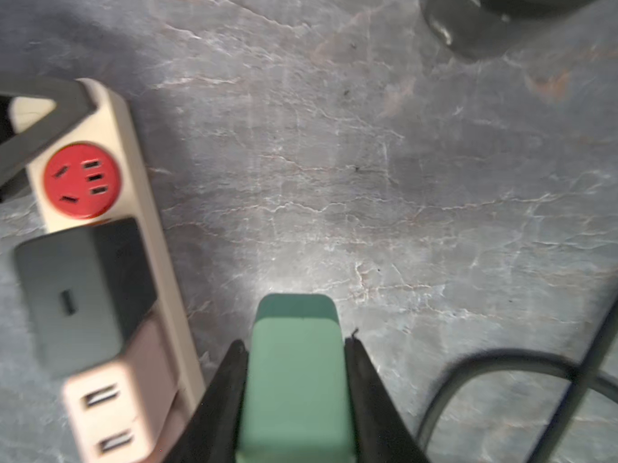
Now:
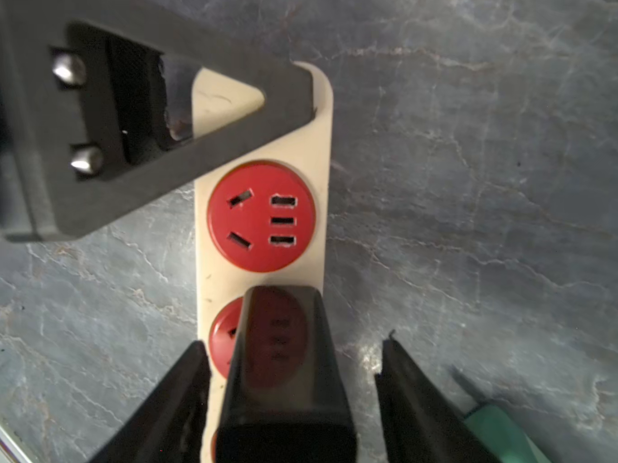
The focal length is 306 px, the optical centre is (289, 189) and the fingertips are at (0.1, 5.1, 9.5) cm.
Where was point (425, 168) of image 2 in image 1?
[221, 156]
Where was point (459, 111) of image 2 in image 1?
[231, 112]
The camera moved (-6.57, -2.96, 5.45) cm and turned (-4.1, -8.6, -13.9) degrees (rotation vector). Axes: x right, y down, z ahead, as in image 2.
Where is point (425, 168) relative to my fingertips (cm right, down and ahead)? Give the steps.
In image 1: (221, 156)
Lens distortion: small
Corrected for the turn = (221, 156) rotated by (4.1, 8.6, 13.9) degrees = (279, 125)
Disparity in x = 279 − 425 = -146 px
Pixels from centre = 279 − 289 = -10 px
Depth = (focal length × move right − pixels from centre × move ahead) / disparity = (306 × (-6.57) − (-10) × 5.45) / (-146) = (-2010.42 − (-54.5)) / (-146) = -1955.92 / (-146) = 13.4 cm
Right of the camera = (x − centre x) × depth / focal length = (425 − 289) × 13.4 / 306 = 6.0 cm
Down from the camera = (y − centre y) × depth / focal length = (168 − 189) × 13.4 / 306 = -0.9 cm
Offset = (right, down, depth) − fingertips = (6.0, -0.9, 13.4) − (0.1, 5.1, 9.5) = (5.9, -6.0, 3.9) cm
Between the fingers? no
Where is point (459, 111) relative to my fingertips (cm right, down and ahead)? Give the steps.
In image 1: (231, 112)
Lens distortion: small
Corrected for the turn = (231, 112) rotated by (4.1, 8.6, 13.9) degrees = (299, 83)
Disparity in x = 299 − 459 = -160 px
Pixels from centre = 299 − 289 = 10 px
Depth = (focal length × move right − pixels from centre × move ahead) / disparity = (306 × (-6.57) − 10 × 5.45) / (-160) = (-2010.42 − 54.5) / (-160) = -2064.92 / (-160) = 12.9 cm
Right of the camera ≈ 7.2 cm
Down from the camera ≈ -3.0 cm
Offset = (right, down, depth) − fingertips = (7.2, -3.0, 12.9) − (0.1, 5.1, 9.5) = (7.1, -8.1, 3.4) cm
Between the fingers? no
